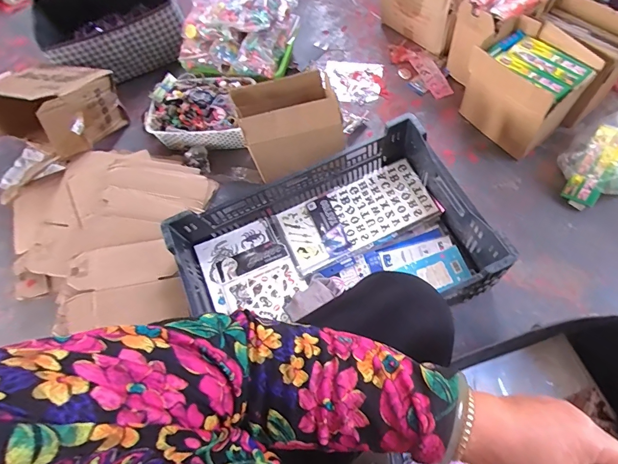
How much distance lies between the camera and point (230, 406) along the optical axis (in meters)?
0.279

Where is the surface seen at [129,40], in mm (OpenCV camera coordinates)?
(-539, -580, 1169)

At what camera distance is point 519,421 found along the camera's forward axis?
0.853ft

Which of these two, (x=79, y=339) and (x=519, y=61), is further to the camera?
(x=519, y=61)

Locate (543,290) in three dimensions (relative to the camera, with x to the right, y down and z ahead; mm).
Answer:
(530, 131, 793)

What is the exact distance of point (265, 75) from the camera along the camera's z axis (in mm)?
1064

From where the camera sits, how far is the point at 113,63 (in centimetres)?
121.3

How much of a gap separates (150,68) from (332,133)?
758mm

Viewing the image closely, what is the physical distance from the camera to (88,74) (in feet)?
3.665

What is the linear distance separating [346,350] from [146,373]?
156 mm

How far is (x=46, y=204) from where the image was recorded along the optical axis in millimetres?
1058

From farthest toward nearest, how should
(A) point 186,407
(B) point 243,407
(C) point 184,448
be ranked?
(B) point 243,407 > (A) point 186,407 > (C) point 184,448

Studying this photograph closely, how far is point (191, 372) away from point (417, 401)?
164 millimetres

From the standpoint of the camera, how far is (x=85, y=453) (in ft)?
0.568

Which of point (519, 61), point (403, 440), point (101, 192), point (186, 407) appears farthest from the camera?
point (101, 192)

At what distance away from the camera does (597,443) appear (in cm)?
24.4

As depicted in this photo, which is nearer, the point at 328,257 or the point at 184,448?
the point at 184,448

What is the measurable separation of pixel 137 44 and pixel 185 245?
2.427ft

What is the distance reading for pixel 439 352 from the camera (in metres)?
0.381

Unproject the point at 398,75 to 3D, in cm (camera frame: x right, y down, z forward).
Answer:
(28.1, -48.4, 112.2)

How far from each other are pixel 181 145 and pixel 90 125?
0.259 meters

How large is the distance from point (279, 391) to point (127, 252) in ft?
2.372

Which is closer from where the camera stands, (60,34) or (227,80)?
(227,80)
